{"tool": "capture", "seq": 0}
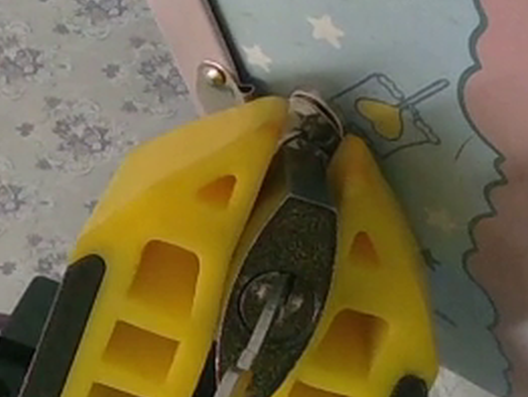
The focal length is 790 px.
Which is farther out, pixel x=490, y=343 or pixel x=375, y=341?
Pixel x=490, y=343 is farther.
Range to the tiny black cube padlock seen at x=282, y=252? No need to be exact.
0.11m or so.
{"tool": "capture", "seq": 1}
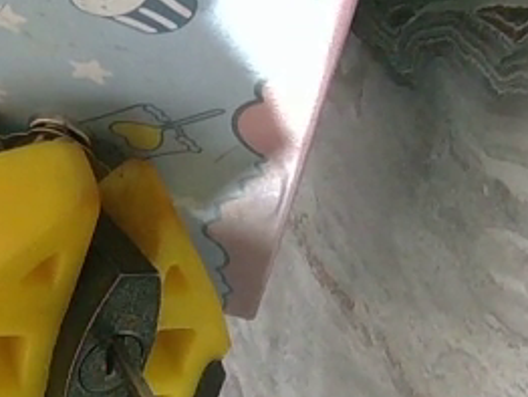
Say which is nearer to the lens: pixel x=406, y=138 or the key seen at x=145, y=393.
It looks like the key seen at x=145, y=393 is nearer.
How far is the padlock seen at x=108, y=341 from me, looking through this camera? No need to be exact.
It's roughly 0.12m from the lens.
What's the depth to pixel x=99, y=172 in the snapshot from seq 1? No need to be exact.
The camera is 0.13m from pixel x=99, y=172 in the snapshot from seq 1.
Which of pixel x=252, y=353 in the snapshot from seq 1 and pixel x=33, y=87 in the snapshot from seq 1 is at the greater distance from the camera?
Pixel x=252, y=353 in the snapshot from seq 1 lies farther out.
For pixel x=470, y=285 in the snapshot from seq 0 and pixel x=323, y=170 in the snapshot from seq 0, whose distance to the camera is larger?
Pixel x=470, y=285 in the snapshot from seq 0 lies farther out.
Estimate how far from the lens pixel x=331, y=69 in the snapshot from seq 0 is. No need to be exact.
I'd say 0.12m.
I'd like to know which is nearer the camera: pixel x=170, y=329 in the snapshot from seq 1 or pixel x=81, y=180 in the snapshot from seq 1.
Pixel x=81, y=180 in the snapshot from seq 1.
